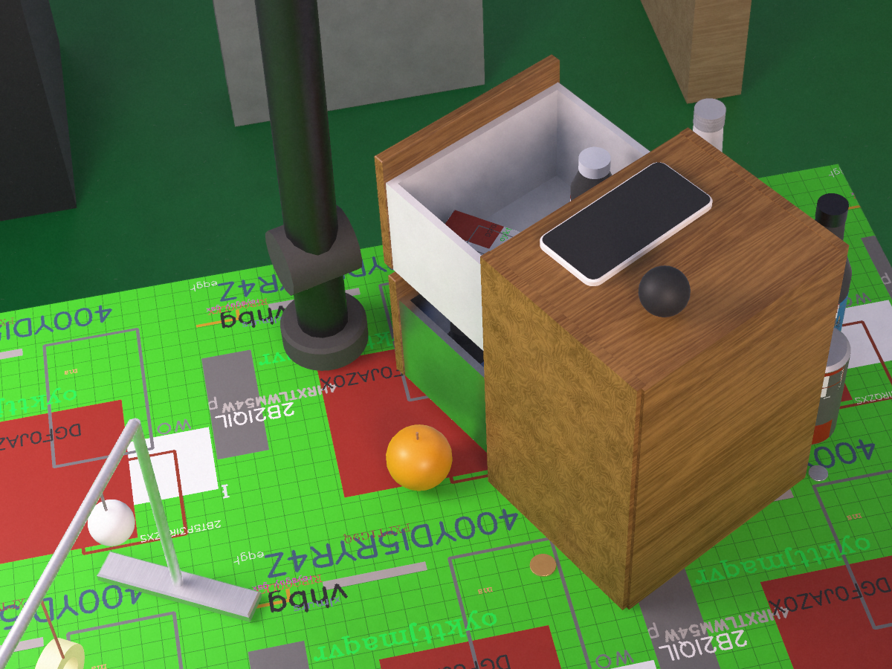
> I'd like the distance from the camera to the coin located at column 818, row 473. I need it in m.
About 1.80 m
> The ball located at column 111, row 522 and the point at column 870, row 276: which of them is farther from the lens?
The point at column 870, row 276
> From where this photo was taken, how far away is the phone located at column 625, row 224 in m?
About 1.57 m
